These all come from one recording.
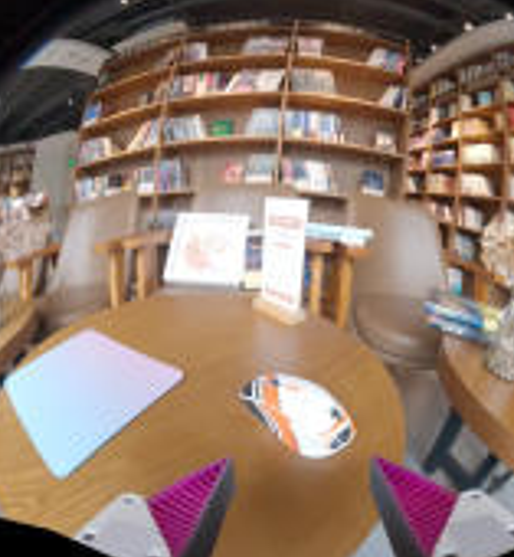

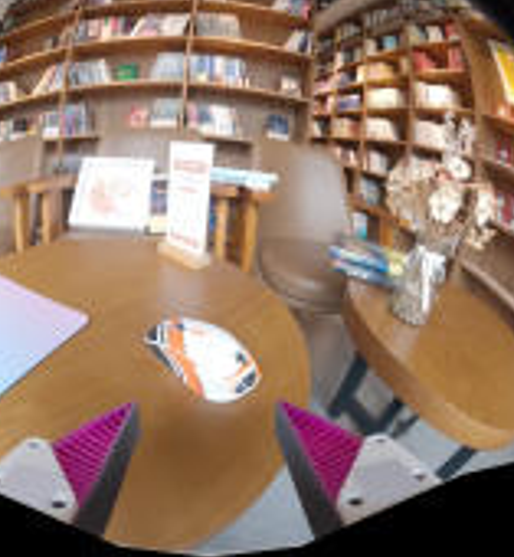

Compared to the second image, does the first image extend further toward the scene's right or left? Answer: left
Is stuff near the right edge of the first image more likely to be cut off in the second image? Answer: no
